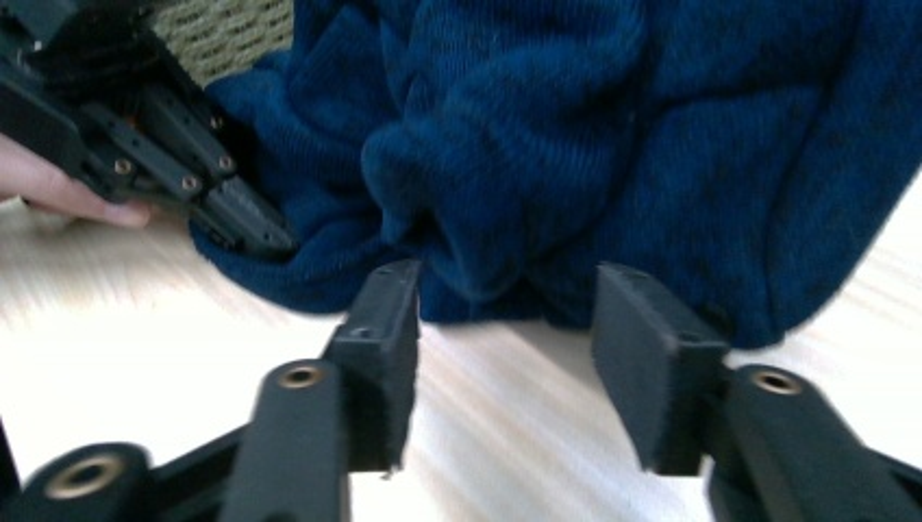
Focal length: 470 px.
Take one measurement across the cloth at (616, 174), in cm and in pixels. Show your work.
True size ≈ 23.7 cm
Edge pixels: (259, 174), (912, 174)
Size in the image = 912 − 259 = 653 px
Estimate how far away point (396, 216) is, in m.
0.151
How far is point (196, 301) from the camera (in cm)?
21.8
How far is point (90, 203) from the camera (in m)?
0.216
